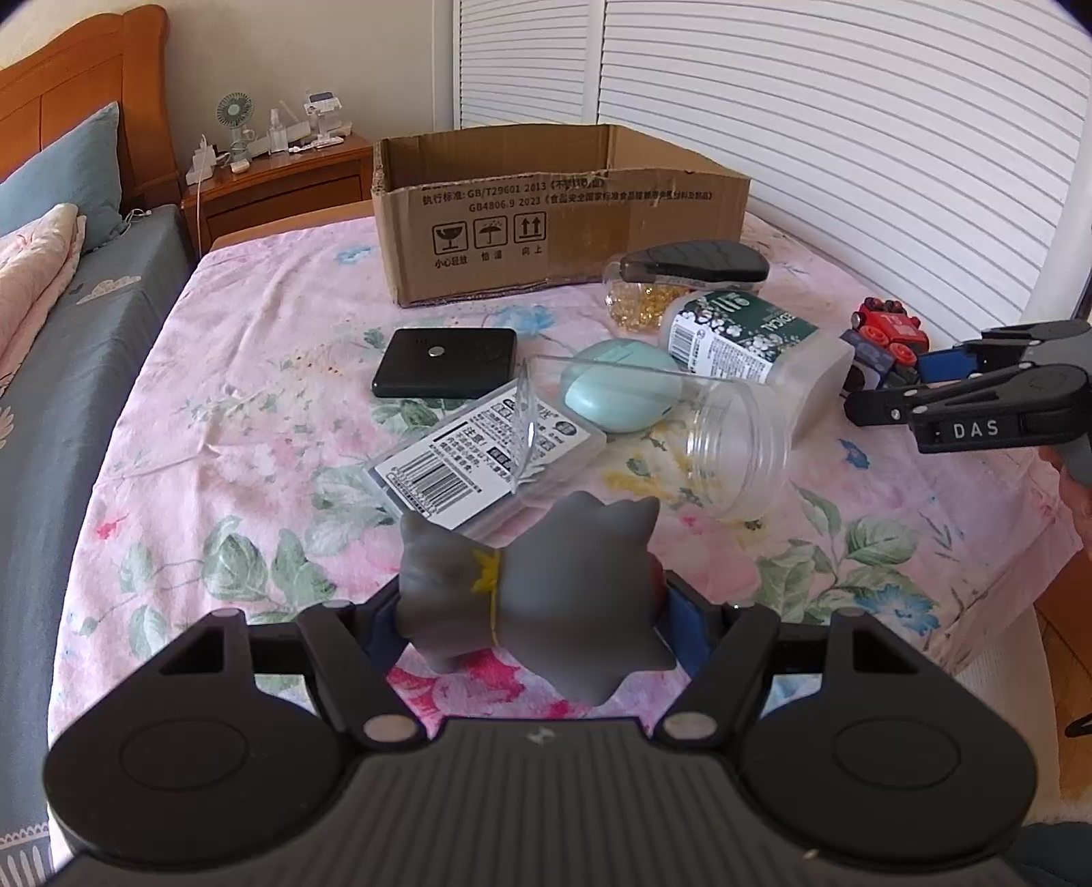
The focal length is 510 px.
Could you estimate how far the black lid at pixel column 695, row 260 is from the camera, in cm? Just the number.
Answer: 23.4
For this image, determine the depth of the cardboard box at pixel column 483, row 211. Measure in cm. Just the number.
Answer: 26.6
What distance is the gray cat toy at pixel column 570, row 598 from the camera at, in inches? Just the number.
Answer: 4.6
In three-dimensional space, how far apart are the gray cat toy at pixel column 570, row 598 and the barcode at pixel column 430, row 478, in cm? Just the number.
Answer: 9.1
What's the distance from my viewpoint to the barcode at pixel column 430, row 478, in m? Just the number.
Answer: 0.189
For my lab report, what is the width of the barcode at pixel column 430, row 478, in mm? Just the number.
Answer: 18
